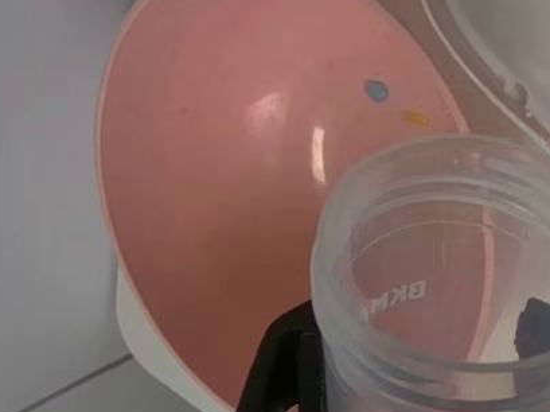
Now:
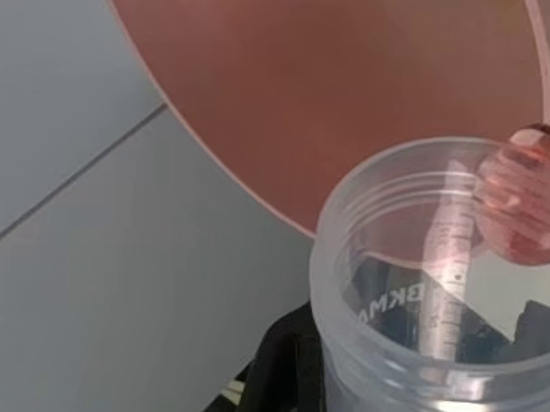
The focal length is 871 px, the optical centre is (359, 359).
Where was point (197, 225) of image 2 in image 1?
out of view
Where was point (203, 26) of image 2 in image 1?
[182, 238]
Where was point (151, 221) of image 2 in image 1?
out of view
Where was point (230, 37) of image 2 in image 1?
[204, 250]
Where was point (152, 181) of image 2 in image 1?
out of view
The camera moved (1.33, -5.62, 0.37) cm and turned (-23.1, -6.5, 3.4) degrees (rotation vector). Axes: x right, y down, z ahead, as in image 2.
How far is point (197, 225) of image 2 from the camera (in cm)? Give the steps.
In image 1: out of view, so can't triangulate
Depth by eye ≈ 56.0 cm
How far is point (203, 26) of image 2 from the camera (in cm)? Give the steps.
In image 1: (182, 238)
Lens distortion: small
Corrected for the turn = (182, 238) rotated by (23.1, 6.5, -3.4) degrees = (246, -148)
Shift in y = -148 − 26 = -174 px
Pixels from centre = -148 − 359 = -507 px
Depth = (focal length × move down − pixels from centre × move ahead) ÷ shift = (871 × (-5.62) − (-507) × 0.37) ÷ (-174) = (-4895.02 − (-187.59)) ÷ (-174) = -4707.43 ÷ (-174) = 27.1 cm
